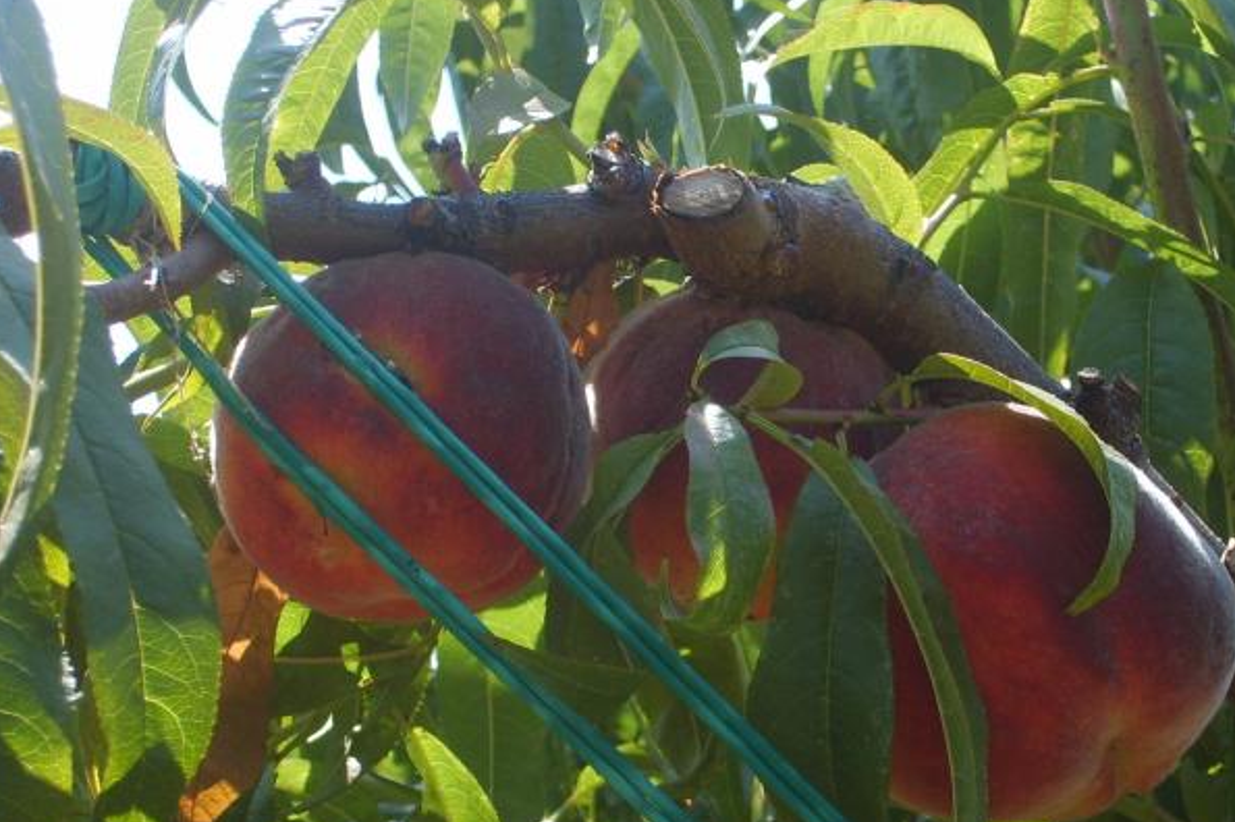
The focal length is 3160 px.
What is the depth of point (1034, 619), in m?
0.569
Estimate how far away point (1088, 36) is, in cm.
76.3
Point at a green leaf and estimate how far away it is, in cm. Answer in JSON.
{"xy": [951, 704], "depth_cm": 53.3}
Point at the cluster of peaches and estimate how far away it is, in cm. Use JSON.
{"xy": [646, 370], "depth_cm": 61.2}
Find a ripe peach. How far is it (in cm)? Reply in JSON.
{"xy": [1026, 632], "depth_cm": 56.8}
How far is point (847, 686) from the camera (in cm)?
55.1
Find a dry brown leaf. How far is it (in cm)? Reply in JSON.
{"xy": [235, 698], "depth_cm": 60.6}
